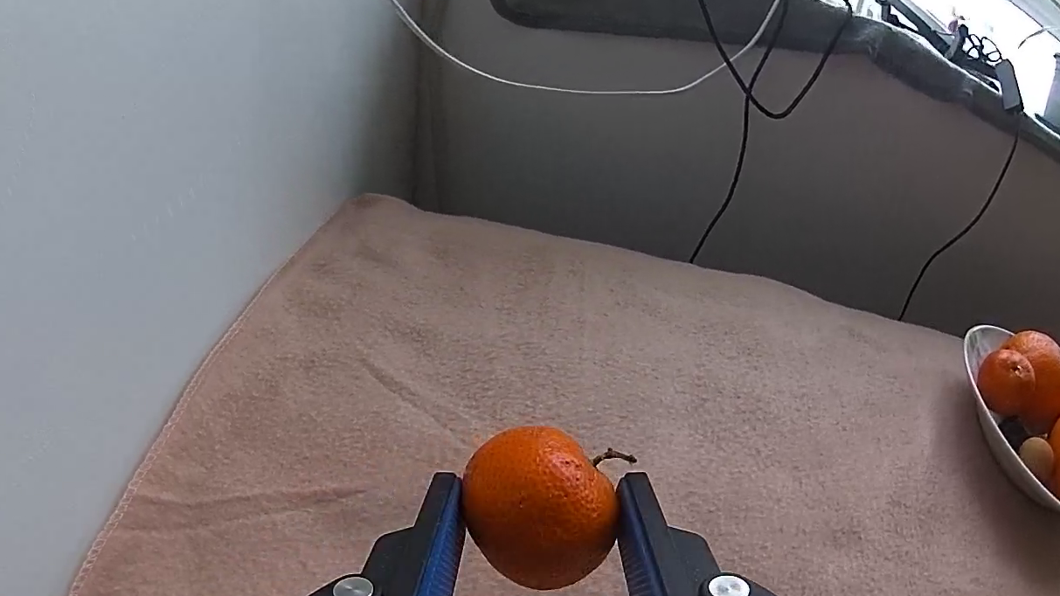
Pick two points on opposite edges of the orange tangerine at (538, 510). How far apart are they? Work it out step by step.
True size ≈ 3.5 cm
Endpoints: (520, 585), (558, 429)
Size in pixels = √((558 − 520)² + (585 − 429)²) = 161 px
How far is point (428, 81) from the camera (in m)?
0.406
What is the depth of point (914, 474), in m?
0.220
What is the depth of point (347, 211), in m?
0.312
